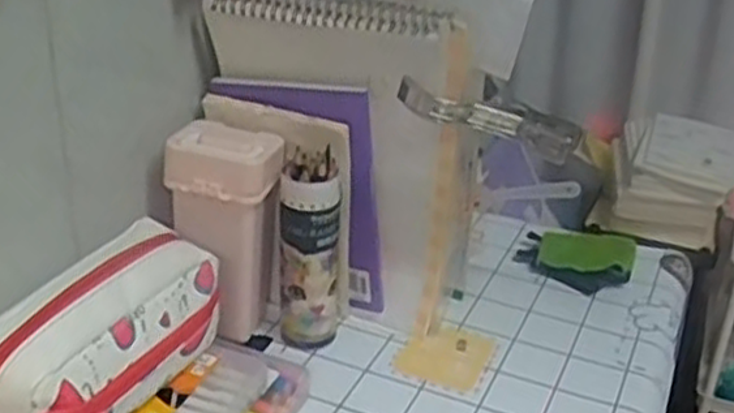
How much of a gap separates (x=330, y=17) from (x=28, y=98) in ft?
0.746

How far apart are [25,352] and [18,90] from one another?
6.76 inches

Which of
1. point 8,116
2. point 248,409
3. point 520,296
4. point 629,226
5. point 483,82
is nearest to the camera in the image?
point 8,116

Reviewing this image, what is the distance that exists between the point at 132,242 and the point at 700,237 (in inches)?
45.02

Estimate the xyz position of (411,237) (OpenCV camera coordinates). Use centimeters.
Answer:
(3.8, 2.7, 76.0)

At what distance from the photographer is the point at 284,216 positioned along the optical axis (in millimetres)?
711

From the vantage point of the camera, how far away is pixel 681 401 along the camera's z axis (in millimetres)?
1795

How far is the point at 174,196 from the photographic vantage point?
71.0 cm

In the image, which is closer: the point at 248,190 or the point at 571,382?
the point at 248,190

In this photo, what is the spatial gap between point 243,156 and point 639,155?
926 millimetres

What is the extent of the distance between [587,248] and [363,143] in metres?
0.317

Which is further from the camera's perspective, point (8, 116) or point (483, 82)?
point (483, 82)

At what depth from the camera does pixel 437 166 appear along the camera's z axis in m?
0.733

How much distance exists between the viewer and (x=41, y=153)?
617 millimetres

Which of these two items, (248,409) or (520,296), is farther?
(520,296)

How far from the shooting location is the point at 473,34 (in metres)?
0.708

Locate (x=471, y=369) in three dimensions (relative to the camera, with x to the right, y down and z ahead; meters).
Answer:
(0.089, 0.139, 0.763)

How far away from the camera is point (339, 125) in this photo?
0.713 metres

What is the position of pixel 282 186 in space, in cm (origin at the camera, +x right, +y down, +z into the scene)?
(-6.7, -1.5, 70.7)

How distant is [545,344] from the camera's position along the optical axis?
0.809 meters

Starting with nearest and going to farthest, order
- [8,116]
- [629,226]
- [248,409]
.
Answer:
[8,116] < [248,409] < [629,226]

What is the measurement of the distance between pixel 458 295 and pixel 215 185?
0.919 ft

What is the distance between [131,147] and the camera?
70.1 centimetres
